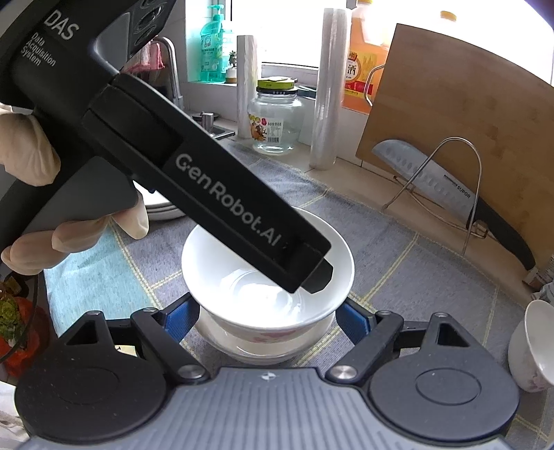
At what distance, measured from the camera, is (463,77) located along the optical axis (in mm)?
232

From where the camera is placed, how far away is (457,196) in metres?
0.278

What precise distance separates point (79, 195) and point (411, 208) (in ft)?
1.404

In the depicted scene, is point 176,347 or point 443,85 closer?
point 176,347

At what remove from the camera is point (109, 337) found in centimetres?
6.7

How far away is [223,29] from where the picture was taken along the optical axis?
0.600 meters

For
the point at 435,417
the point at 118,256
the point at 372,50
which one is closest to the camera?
the point at 435,417

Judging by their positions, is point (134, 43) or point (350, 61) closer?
point (134, 43)

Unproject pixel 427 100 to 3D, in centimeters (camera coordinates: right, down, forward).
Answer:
(22.8, -19.6, 28.2)

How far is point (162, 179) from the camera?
0.200ft

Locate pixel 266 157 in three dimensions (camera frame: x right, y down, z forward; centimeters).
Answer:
(-0.4, -15.2, 48.2)

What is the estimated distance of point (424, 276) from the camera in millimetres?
269

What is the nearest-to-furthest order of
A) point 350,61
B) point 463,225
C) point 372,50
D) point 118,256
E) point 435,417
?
1. point 435,417
2. point 118,256
3. point 463,225
4. point 372,50
5. point 350,61

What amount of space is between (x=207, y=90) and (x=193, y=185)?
2.647 feet

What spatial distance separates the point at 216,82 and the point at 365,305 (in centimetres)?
75.6

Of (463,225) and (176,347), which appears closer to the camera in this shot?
(176,347)

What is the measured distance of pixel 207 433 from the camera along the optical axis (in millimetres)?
38

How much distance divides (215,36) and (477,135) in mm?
747

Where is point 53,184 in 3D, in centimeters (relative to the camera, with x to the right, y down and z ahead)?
(-9.4, -2.3, 8.1)

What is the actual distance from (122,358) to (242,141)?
565mm

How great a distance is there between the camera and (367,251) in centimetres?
30.1

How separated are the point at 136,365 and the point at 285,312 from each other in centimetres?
10.5

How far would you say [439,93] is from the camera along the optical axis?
0.266 m
